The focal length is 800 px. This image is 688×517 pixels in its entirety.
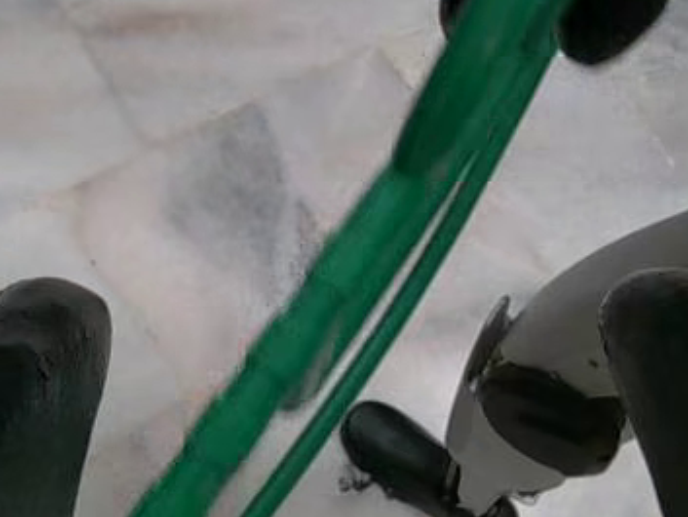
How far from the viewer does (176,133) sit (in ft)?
2.784

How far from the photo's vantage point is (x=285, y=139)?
34.46 inches

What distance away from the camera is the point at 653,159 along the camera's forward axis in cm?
100.1

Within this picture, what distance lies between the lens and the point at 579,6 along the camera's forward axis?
0.124m

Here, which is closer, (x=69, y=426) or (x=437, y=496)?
(x=69, y=426)

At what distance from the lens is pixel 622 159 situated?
0.989 m

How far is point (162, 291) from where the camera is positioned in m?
0.782

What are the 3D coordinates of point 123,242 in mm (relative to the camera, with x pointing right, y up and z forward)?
(-222, 16, 793)

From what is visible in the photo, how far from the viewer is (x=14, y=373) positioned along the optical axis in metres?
0.071

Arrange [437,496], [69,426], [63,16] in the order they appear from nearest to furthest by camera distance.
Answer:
[69,426]
[437,496]
[63,16]

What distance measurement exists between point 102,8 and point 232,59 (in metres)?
0.157

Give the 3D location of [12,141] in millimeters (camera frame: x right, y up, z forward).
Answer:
(-344, 121, 809)

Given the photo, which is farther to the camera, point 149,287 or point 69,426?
point 149,287

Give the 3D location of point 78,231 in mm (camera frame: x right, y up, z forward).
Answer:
(-267, 27, 788)

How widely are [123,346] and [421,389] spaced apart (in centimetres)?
30.0

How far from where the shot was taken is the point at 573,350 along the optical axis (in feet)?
1.258

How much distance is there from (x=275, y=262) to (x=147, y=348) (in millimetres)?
158

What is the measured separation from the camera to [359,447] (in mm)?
733

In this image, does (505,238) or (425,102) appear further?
(505,238)

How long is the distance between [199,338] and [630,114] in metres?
0.618

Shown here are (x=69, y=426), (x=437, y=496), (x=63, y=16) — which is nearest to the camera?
(x=69, y=426)

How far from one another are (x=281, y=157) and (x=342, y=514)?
37.9 cm

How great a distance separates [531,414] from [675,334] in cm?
32.9
